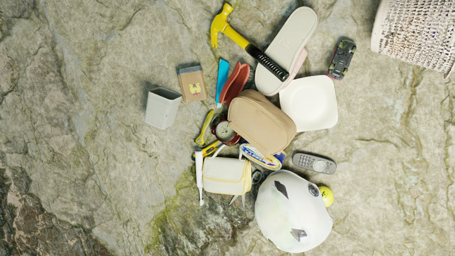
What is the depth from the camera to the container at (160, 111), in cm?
109.6
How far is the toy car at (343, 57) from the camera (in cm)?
91.9
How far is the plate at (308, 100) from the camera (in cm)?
98.4
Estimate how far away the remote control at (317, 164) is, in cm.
102.7
